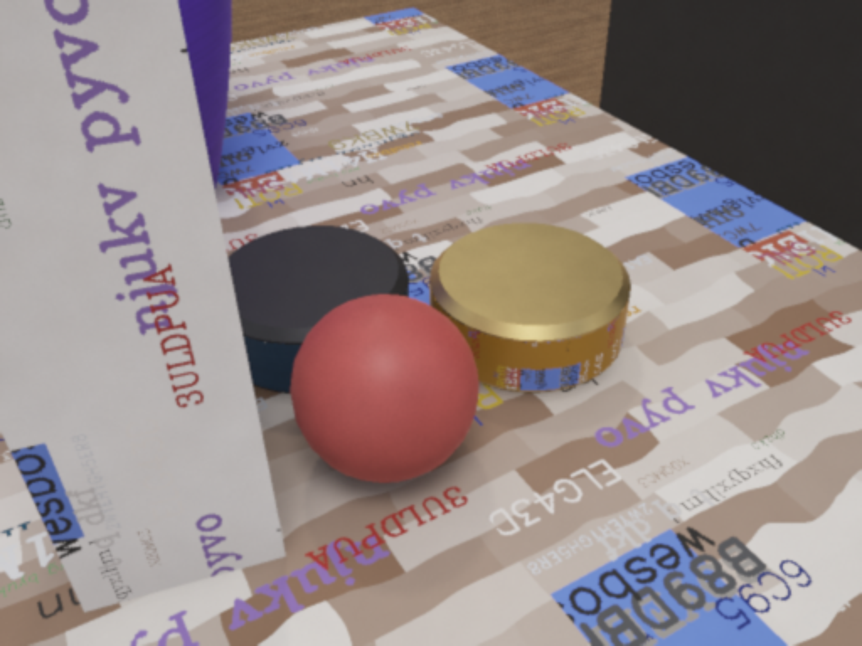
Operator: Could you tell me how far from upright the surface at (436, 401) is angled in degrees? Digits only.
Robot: 26
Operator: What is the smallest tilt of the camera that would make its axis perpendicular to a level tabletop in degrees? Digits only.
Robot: 52
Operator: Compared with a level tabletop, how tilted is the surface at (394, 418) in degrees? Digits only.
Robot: 64
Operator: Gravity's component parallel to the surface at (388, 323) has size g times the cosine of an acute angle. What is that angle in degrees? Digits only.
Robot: 81
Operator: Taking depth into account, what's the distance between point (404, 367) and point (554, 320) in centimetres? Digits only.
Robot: 8
